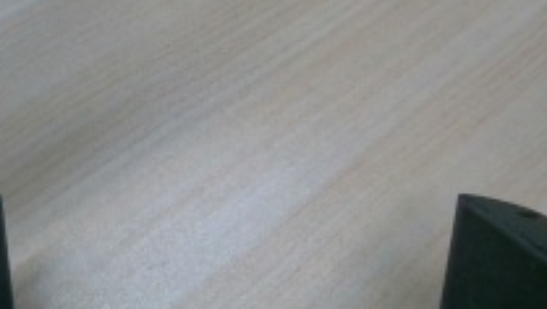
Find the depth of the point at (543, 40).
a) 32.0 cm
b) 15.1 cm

b)

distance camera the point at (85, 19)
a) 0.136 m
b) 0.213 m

a)

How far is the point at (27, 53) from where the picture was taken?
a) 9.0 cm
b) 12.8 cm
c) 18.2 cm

b)

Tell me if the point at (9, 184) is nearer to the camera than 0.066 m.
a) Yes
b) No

b)

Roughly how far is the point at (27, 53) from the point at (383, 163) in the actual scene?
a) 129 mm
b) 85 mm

b)

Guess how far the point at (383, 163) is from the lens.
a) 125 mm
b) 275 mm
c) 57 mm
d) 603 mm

a)

